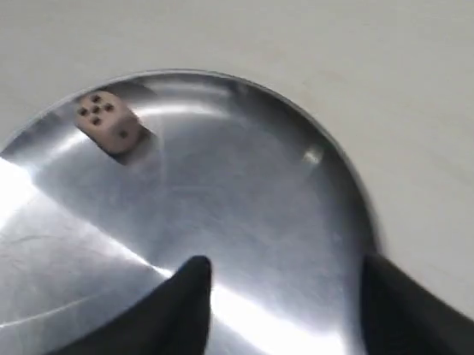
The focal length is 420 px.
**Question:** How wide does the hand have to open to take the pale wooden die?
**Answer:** ~29 mm

